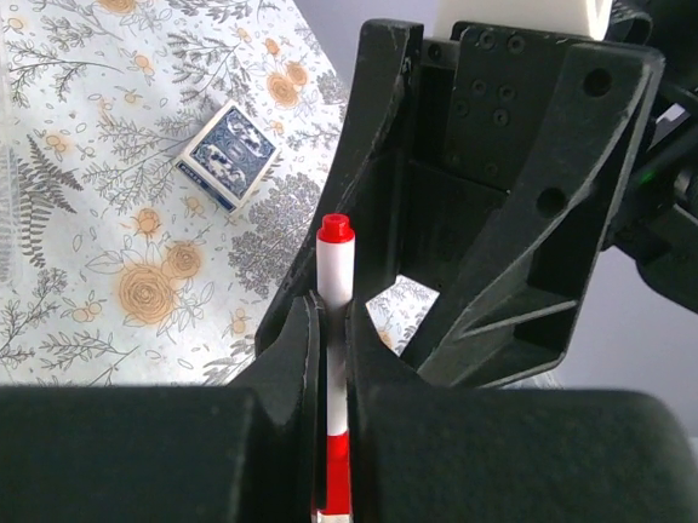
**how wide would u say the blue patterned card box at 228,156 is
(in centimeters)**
To grasp the blue patterned card box at 228,156, the gripper must open about 6.4 cm.

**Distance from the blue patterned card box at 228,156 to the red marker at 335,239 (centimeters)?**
As the crow flies, the red marker at 335,239 to the blue patterned card box at 228,156 is 33.2 cm.

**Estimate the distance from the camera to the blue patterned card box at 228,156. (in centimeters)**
The distance from the camera to the blue patterned card box at 228,156 is 44.4 cm.

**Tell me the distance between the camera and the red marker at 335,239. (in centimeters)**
The camera depth at the red marker at 335,239 is 13.4 cm.

